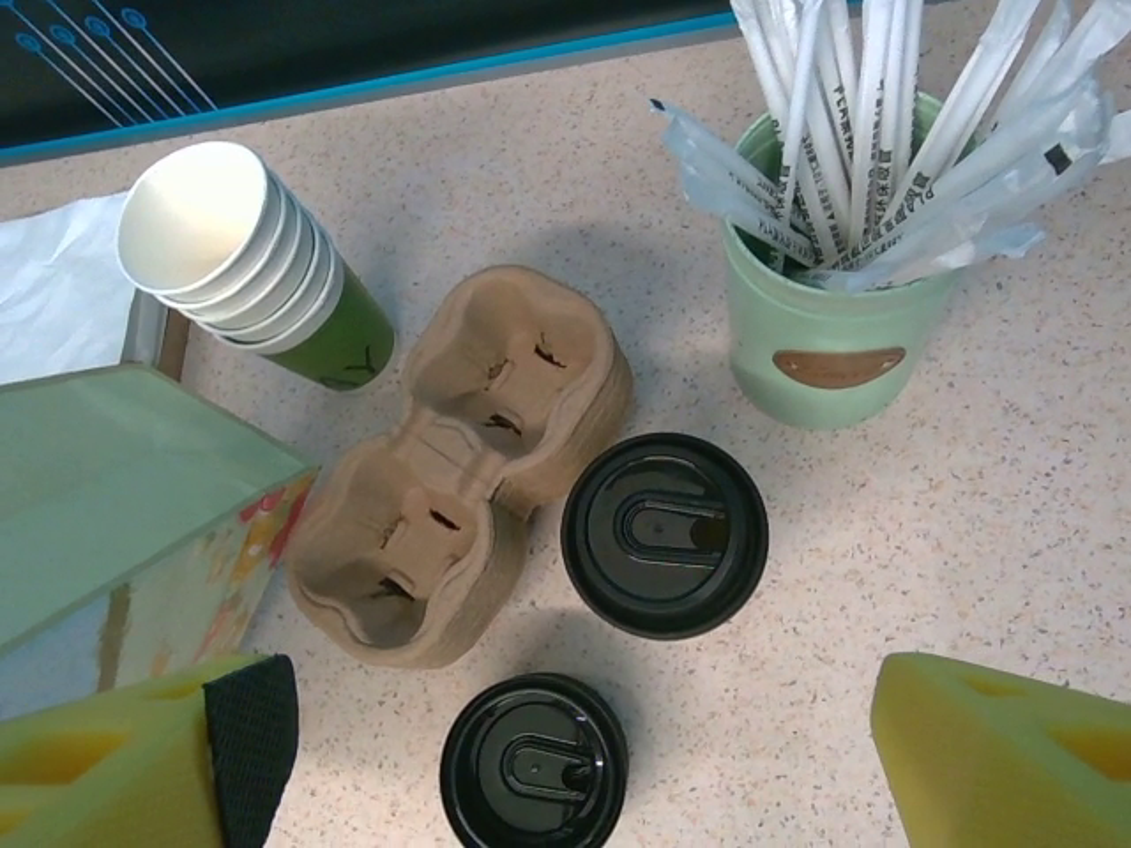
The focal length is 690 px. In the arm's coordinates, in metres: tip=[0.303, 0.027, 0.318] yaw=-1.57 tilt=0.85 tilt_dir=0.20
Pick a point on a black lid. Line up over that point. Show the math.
Black lid: pixel (665, 530)
Going straight down, the gripper lands at: (706, 692)
Error right in the picture ~ -0.006 m
Error up in the picture ~ 0.063 m
Picture right, in the arm's axes = (cos(yaw), sin(yaw)) = (cos(-1.57), sin(-1.57)) = (0.001, -1.000)
Picture up, in the arm's axes = (-sin(yaw), cos(yaw)) = (1.000, 0.001)
Move = error right * picture right + error up * picture up = -0.006 * (0.001, -1.000) + 0.063 * (1.000, 0.001) = (0.063, 0.006) m
New position = tip + move = (0.303, 0.027) + (0.063, 0.006) = (0.366, 0.033) m
Length of the move = sqrt(0.063**2 + 0.006**2) = 0.063 m
Lined up before the move (within 0.02 m)? 0.063 >= 0.02, so no
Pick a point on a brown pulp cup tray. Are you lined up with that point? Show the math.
Brown pulp cup tray: pixel (410, 539)
Going straight down, the gripper lands at: (706, 692)
Error right in the picture ~ -0.151 m
Error up in the picture ~ 0.080 m
Picture right, in the arm's axes = (cos(yaw), sin(yaw)) = (cos(-1.57), sin(-1.57)) = (0.001, -1.000)
Picture up, in the arm's axes = (-sin(yaw), cos(yaw)) = (1.000, 0.001)
Move = error right * picture right + error up * picture up = -0.151 * (0.001, -1.000) + 0.080 * (1.000, 0.001) = (0.080, 0.151) m
New position = tip + move = (0.303, 0.027) + (0.080, 0.151) = (0.383, 0.178) m
Length of the move = sqrt(0.080**2 + 0.151**2) = 0.171 m
Lined up (within 0.02 m)? 0.171 >= 0.02, so no
